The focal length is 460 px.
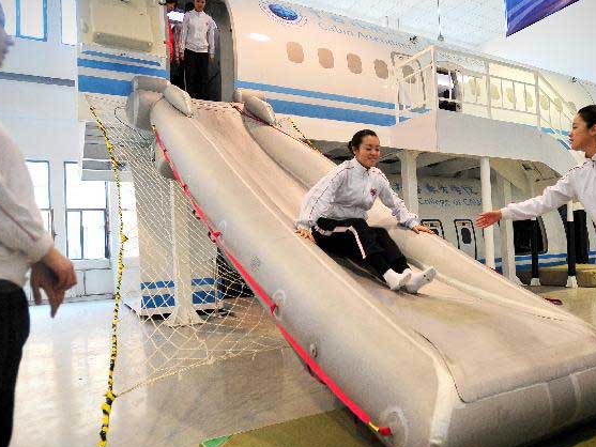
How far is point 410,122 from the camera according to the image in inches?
227

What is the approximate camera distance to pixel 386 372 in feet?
5.00

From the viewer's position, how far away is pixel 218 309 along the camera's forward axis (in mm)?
6310

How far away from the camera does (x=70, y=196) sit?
2.71 ft

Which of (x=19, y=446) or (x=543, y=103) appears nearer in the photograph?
(x=19, y=446)

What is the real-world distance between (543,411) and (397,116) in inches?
209

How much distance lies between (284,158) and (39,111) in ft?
10.2

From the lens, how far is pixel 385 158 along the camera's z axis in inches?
258

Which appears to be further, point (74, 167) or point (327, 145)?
point (327, 145)

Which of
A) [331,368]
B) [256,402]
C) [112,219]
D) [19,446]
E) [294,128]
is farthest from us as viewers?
[294,128]

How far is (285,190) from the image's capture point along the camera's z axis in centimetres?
344

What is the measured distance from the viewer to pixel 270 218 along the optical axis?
8.24 ft

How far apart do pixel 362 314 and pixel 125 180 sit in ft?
5.48

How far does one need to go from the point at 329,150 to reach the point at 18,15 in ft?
19.2

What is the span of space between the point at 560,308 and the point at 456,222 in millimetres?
6023

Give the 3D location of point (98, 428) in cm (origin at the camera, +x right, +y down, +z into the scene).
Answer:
(-95, 100, 236)

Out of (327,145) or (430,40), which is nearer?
(327,145)

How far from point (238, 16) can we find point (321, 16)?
145cm

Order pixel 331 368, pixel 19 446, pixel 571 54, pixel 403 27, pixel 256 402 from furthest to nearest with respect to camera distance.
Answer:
pixel 403 27
pixel 571 54
pixel 256 402
pixel 331 368
pixel 19 446

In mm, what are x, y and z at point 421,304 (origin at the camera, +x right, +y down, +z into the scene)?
(615, 402, 2221)

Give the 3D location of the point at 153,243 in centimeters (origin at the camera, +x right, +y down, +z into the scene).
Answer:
(-160, 24, 556)

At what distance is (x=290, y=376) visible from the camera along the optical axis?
310 centimetres

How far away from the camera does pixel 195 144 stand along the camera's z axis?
3.20m
